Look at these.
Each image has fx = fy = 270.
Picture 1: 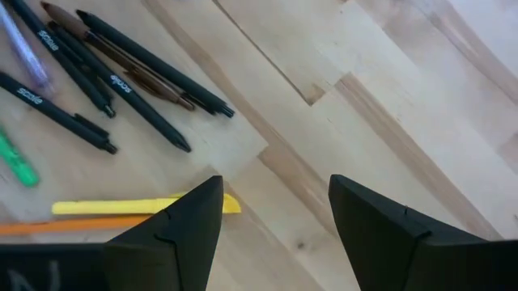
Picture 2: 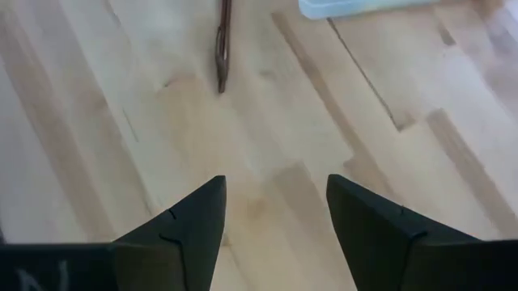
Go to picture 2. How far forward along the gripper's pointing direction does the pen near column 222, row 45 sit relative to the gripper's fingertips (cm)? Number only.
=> 17.1
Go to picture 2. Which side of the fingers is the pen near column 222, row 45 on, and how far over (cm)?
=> left 4.5
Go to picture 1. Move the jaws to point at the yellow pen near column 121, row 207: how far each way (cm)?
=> left 11.1, then down 5.5
